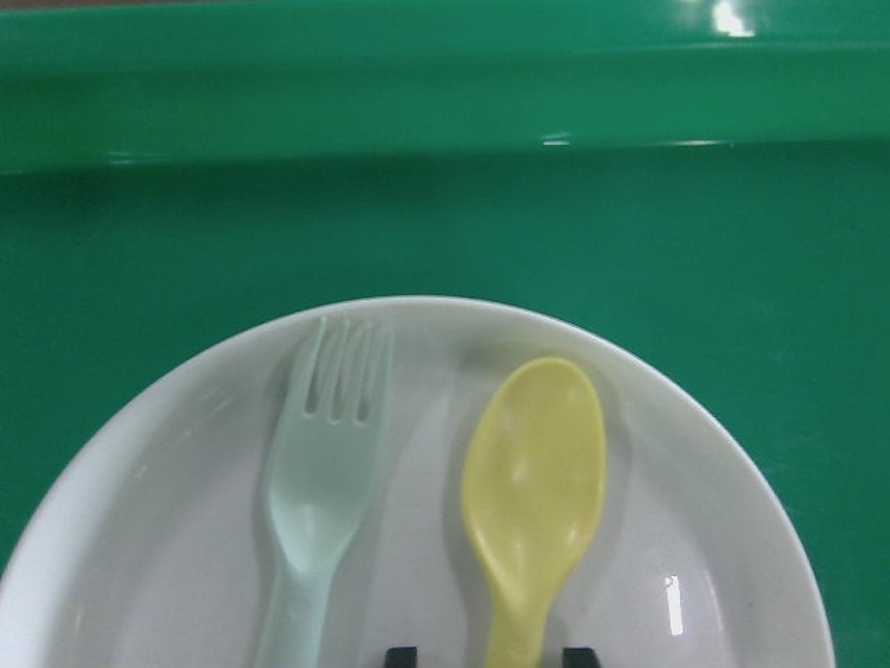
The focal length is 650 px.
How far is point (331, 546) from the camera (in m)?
0.151
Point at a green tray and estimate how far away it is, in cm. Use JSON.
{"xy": [657, 174], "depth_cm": 17.0}
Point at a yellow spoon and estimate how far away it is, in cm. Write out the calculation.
Pixel: (536, 459)
Endpoints: (463, 512), (600, 512)
Span in the image = 600 - 463 = 137 px
Real span ≈ 3.2 cm
Depth = focal length * real span / span in the image = 650 * 3.2 / 137 = 15.2 cm
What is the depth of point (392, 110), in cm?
15.2
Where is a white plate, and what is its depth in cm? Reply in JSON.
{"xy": [136, 569], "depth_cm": 15.3}
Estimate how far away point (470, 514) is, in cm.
15.1
